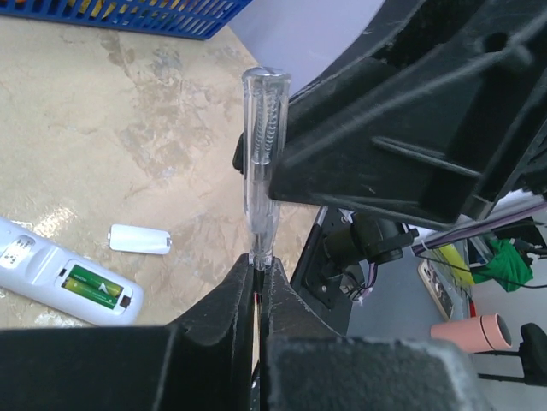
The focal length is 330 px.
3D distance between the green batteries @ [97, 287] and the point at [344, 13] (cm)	58.6
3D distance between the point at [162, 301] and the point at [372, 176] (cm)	29.4
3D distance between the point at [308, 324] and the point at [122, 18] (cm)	47.6
